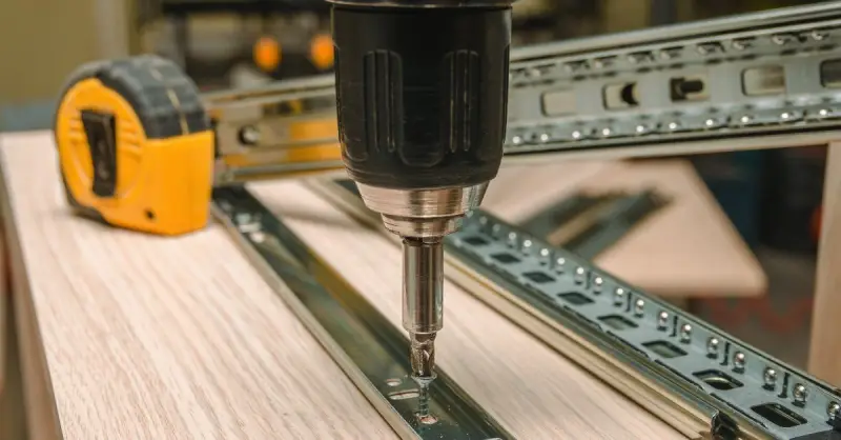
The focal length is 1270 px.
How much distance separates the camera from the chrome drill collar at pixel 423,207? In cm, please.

29.4 cm.

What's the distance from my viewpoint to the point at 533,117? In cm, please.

43.6 cm.

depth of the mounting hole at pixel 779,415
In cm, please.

31.3 cm.

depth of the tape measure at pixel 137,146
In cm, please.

48.4 cm.

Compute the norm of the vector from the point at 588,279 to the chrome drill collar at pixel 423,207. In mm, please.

120 mm.

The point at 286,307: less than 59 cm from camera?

Yes.

